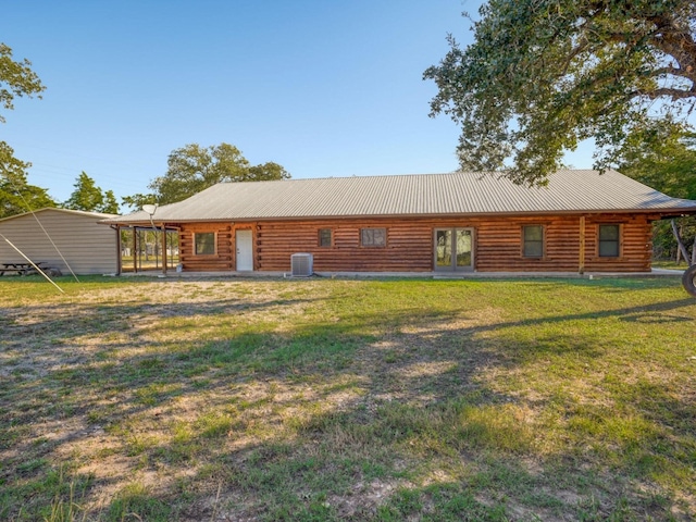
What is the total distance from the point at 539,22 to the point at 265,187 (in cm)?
1877

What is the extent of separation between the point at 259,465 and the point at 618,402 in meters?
3.15

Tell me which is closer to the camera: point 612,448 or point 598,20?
point 612,448

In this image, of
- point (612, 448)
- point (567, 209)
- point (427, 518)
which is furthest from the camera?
point (567, 209)

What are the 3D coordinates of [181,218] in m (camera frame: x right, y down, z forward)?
(-7.62, -1.96, 16.61)

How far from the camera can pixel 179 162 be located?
1362 inches

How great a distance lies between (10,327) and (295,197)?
13.8 m

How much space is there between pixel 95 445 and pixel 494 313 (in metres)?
6.73

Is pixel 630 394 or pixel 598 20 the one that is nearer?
pixel 630 394

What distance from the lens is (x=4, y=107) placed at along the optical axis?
14750mm

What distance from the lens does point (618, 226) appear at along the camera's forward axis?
1477 centimetres

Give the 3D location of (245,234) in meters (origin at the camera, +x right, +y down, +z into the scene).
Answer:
(-4.91, -1.27, 17.41)

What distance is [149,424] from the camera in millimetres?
2961

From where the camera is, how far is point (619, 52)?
5.22 meters

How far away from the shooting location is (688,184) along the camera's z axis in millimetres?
22250

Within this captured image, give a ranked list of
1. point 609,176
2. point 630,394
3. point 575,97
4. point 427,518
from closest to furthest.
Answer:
point 427,518, point 630,394, point 575,97, point 609,176

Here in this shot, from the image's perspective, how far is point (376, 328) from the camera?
20.5 ft

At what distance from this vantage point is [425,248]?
15875 mm

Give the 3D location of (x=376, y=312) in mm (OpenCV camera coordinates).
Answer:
(604, 1082, 7625)

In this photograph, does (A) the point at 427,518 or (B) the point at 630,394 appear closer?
(A) the point at 427,518

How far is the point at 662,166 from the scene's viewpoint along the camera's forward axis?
24453mm

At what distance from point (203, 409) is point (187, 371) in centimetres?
115

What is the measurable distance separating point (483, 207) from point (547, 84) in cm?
988
